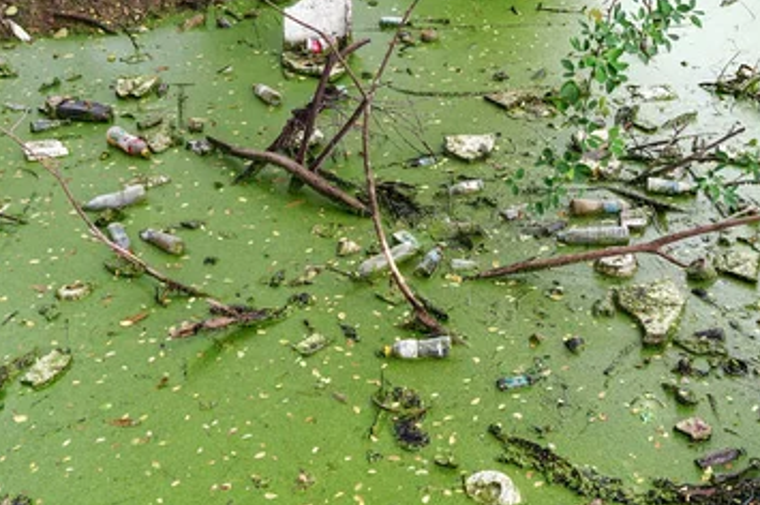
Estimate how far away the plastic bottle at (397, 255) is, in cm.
259.4
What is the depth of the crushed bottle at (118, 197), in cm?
279.3
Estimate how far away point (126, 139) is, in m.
3.031
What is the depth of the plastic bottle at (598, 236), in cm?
269.9
